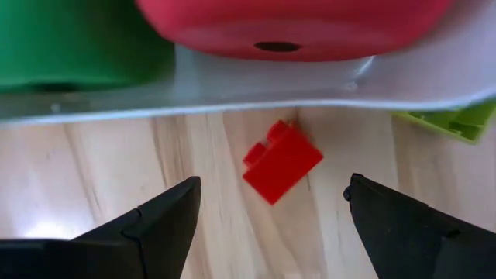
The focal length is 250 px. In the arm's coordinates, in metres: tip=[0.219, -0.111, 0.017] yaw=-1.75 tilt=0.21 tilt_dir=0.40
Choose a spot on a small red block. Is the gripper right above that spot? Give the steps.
Small red block: at (284, 160)
Going straight down, the gripper lands at: (273, 182)
Gap right in the picture ~ 0.005 m
Gap up in the picture ~ 0.010 m
Picture right, in the arm's axes = (cos(yaw), sin(yaw)) = (cos(-1.75), sin(-1.75)) = (-0.178, -0.984)
Picture up, in the arm's axes = (-sin(yaw), cos(yaw)) = (0.984, -0.178)
Move = gap right * picture right + gap up * picture up = 0.005 * (-0.178, -0.984) + 0.010 * (0.984, -0.178) = (0.009, -0.007) m
Target = tip + move = (0.219, -0.111) + (0.009, -0.007) = (0.228, -0.118) m
Distance to move = sqrt(0.009**2 + (-0.007)**2) = 0.011 m
Lined up (within 0.02 m)? 0.011 < 0.02, so yes
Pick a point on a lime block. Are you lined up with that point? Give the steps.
Lime block: at (457, 124)
Going straight down, the gripper lands at: (273, 182)
Gap right in the picture ~ 0.081 m
Gap up in the picture ~ 0.026 m
Picture right, in the arm's axes = (cos(yaw), sin(yaw)) = (cos(-1.75), sin(-1.75)) = (-0.178, -0.984)
Picture up, in the arm's axes = (-sin(yaw), cos(yaw)) = (0.984, -0.178)
Move = gap right * picture right + gap up * picture up = 0.081 * (-0.178, -0.984) + 0.026 * (0.984, -0.178) = (0.011, -0.084) m
Target = tip + move = (0.219, -0.111) + (0.011, -0.084) = (0.230, -0.195) m
Distance to move = sqrt(0.011**2 + (-0.084)**2) = 0.085 m
Lined up (within 0.02 m)? 0.085 >= 0.02, so no
